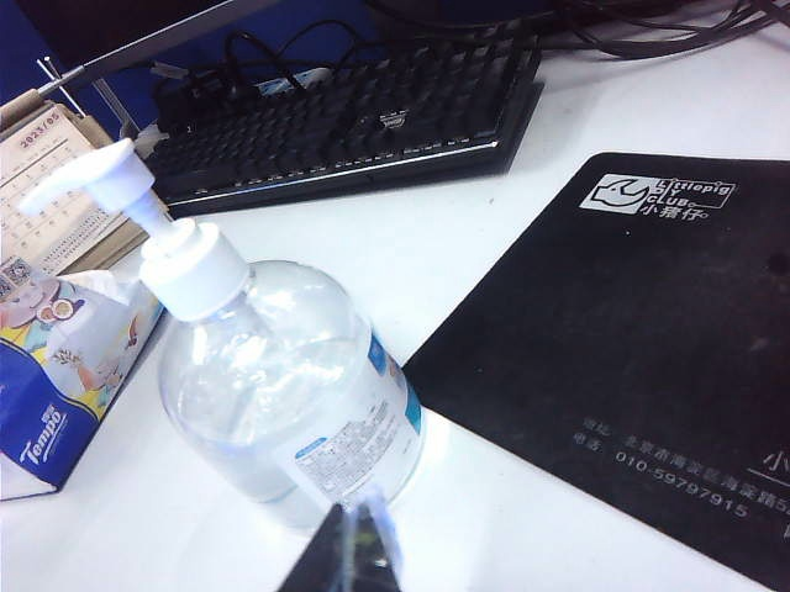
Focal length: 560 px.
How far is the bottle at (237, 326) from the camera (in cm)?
19.4
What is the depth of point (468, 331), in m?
0.290
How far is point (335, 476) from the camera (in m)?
0.210
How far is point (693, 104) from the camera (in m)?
0.364
